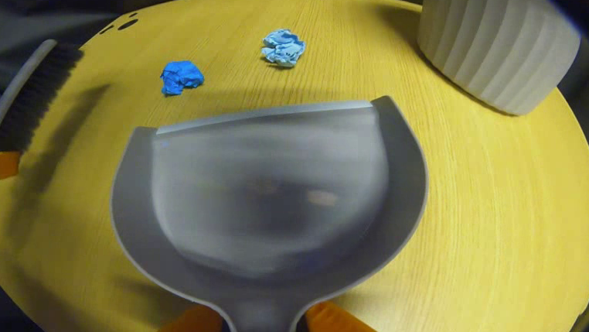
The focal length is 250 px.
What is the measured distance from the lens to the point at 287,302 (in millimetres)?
108

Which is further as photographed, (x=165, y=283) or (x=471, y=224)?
(x=471, y=224)

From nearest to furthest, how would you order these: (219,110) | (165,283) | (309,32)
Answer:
(165,283), (219,110), (309,32)

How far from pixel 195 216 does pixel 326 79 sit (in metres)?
0.183

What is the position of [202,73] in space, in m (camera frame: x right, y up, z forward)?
(-0.098, 0.119, 0.244)

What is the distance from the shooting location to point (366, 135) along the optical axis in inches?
7.19

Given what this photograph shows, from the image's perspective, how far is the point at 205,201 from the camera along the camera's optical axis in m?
0.163

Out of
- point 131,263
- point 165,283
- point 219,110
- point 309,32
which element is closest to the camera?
point 165,283

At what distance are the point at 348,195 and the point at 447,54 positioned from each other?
0.675 ft

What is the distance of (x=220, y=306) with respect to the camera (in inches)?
3.99

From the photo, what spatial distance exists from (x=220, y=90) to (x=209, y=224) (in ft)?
0.489

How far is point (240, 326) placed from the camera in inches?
3.59

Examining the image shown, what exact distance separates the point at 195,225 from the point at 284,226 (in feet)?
0.200

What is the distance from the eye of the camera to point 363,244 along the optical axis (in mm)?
144

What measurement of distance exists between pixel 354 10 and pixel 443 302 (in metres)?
0.442

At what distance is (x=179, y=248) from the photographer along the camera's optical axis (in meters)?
0.146

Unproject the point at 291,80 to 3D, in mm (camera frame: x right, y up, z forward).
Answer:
(-1, 94, 228)

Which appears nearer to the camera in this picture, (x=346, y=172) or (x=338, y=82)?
(x=346, y=172)

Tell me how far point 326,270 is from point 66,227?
240 mm

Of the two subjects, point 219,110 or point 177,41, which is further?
point 177,41

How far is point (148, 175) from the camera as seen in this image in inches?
6.51

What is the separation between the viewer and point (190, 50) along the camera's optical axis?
0.274 m

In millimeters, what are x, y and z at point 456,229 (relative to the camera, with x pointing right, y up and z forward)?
(121, -48, 148)
